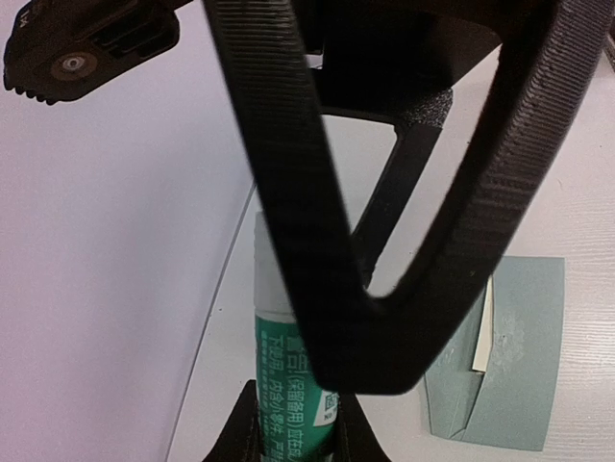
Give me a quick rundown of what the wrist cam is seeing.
Black gripper parts fill much of the top of the view, with black finger tips at the bottom edge around a green and white tube with Chinese text on it. Behind it is a pale surface with a flat grey-green piece lying on it, which has a thin cream strip on top. A plain pale lilac-grey area takes up the left side.
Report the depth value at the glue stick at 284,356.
~62mm
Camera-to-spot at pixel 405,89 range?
~98mm
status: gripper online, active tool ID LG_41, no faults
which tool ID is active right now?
Tool ID LG_41.
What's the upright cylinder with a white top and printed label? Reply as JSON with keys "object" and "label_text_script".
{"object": "small tube or bottle", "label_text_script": "Chinese"}
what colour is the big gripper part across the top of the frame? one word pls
Black
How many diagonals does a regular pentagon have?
A regular pentagon has five diagonals.
